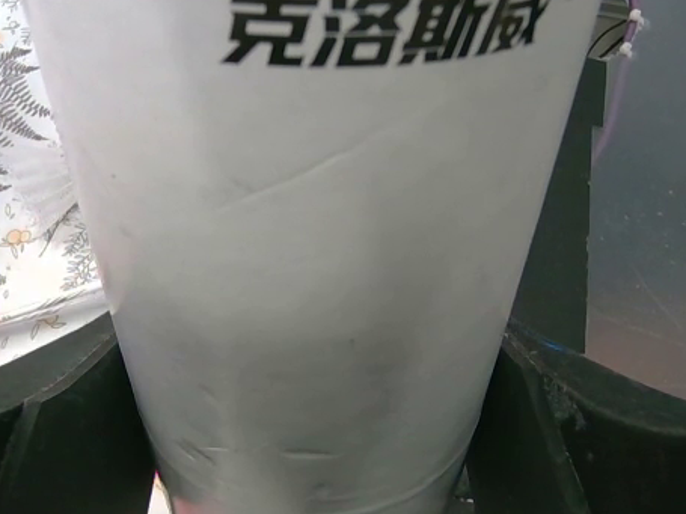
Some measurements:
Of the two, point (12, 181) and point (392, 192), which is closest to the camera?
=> point (392, 192)
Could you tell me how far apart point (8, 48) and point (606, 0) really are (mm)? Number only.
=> 497
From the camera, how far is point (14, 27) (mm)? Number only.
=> 455
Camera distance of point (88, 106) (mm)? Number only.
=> 60
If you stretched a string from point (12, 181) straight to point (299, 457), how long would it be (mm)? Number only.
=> 408
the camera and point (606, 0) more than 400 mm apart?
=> yes
